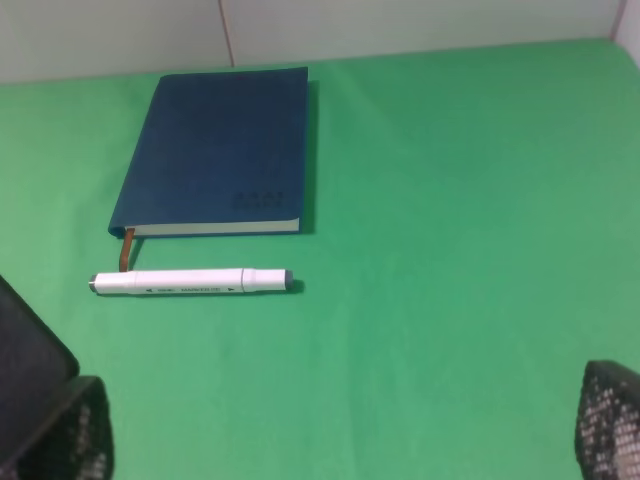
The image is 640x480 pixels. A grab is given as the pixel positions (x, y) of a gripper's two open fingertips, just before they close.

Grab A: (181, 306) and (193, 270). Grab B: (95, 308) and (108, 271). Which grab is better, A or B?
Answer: A

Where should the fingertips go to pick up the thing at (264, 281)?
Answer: [[176, 316], [204, 261]]

